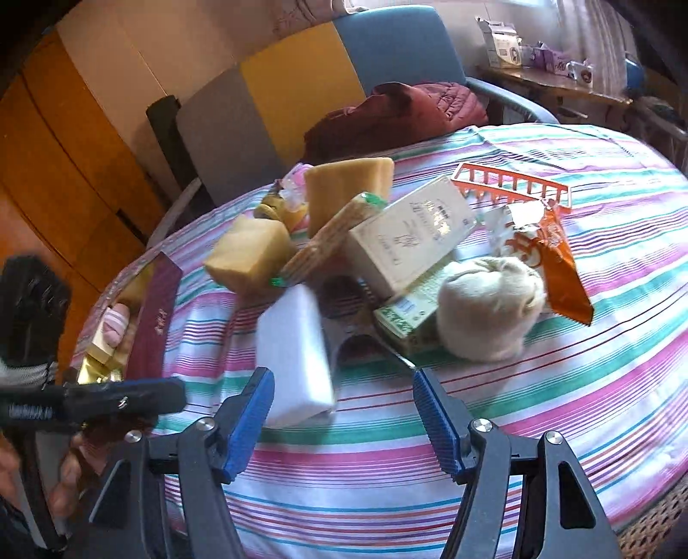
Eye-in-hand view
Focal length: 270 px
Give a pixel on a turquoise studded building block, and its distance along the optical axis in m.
No turquoise studded building block in view, so I can't say.
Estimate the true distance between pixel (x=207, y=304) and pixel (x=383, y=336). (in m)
About 0.241 m
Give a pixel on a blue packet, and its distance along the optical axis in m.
I don't see any blue packet in this image.
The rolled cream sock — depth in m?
About 0.128 m
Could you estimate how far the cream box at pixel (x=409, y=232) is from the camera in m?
About 0.188 m
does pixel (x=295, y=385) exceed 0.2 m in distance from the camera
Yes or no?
No
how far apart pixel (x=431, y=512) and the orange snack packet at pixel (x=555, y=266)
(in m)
About 0.180 m
